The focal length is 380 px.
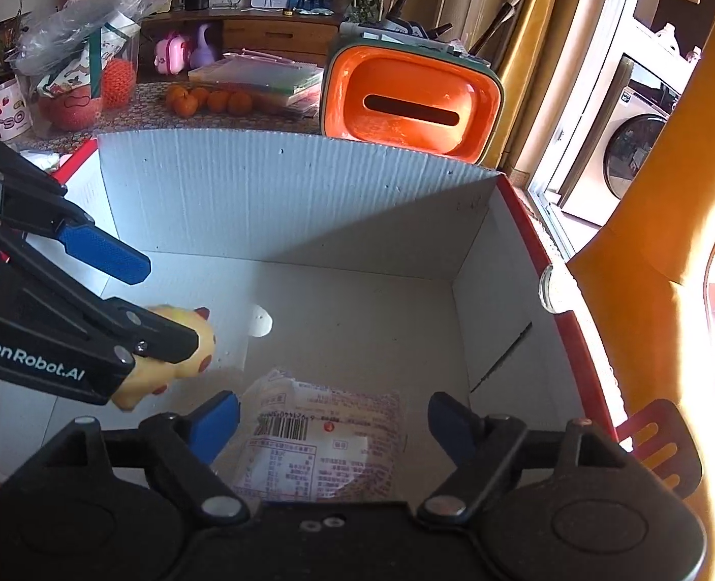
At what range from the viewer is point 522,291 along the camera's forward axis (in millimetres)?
190

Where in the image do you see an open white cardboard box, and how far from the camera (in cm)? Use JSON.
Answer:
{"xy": [292, 191], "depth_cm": 23.7}

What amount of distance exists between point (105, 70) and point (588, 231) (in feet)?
5.983

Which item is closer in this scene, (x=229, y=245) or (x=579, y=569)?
(x=579, y=569)

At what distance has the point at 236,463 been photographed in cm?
15.4

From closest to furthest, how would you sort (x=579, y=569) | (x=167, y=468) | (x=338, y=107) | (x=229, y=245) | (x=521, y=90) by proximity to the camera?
(x=579, y=569)
(x=167, y=468)
(x=229, y=245)
(x=338, y=107)
(x=521, y=90)

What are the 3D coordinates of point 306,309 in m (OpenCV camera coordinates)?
(-0.035, 0.013, 0.257)

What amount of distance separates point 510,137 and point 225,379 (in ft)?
5.202

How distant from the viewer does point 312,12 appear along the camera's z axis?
136.2 cm

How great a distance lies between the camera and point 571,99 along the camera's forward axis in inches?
45.48

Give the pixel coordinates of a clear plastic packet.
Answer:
[323,440]

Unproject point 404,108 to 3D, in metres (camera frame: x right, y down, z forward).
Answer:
(0.050, -0.186, 0.353)

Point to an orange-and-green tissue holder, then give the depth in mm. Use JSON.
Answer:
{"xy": [409, 100], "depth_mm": 347}

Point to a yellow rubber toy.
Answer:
[150,387]

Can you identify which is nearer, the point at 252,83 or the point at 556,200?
the point at 252,83

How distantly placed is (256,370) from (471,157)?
322mm

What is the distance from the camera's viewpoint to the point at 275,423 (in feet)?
0.517

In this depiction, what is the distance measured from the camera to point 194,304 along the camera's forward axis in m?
0.242

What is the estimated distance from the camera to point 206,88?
1.491 feet

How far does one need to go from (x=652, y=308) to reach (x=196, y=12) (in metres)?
1.981

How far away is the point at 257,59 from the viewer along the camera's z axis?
19.97 inches
